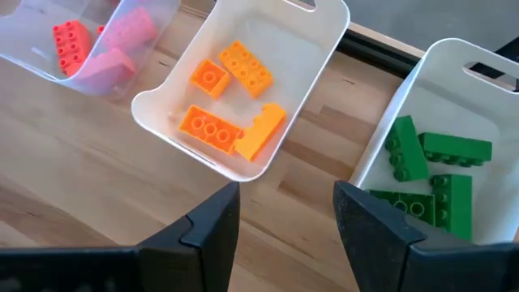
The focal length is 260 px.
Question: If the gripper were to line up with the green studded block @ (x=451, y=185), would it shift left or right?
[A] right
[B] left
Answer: [A]

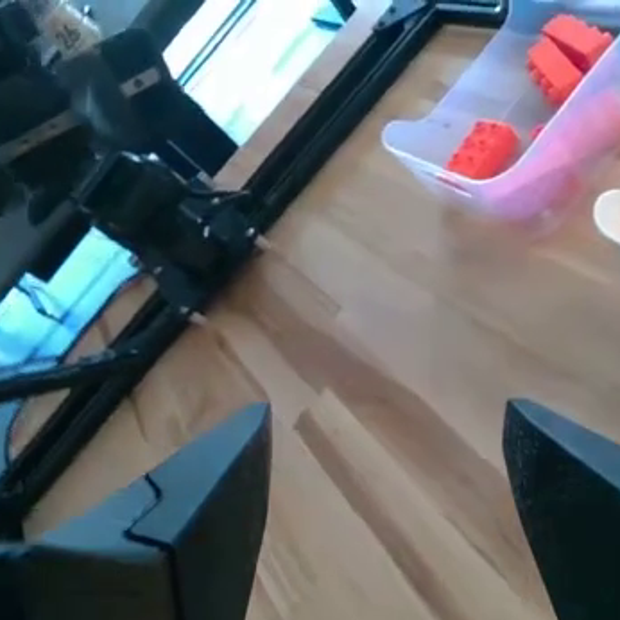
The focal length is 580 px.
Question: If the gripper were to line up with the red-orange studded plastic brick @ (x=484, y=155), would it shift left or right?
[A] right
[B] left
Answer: [A]

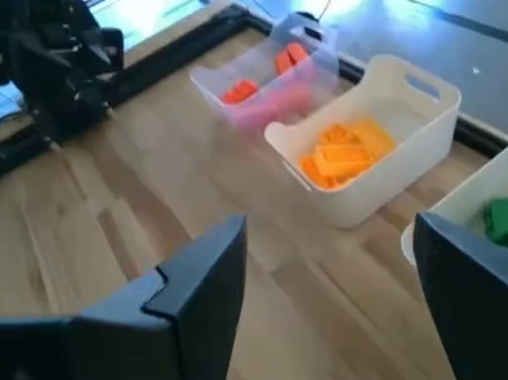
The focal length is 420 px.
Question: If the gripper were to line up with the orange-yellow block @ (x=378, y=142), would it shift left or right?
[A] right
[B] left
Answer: [A]

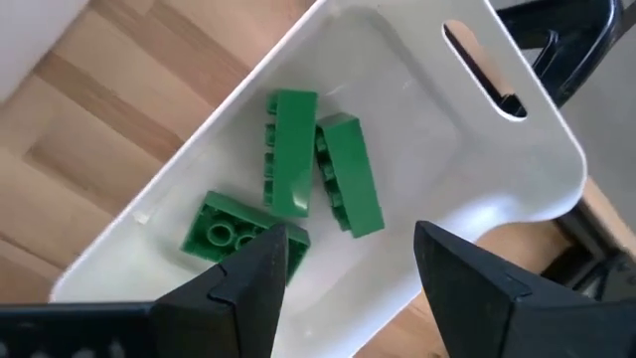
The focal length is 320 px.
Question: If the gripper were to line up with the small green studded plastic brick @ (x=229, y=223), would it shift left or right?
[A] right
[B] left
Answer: [B]

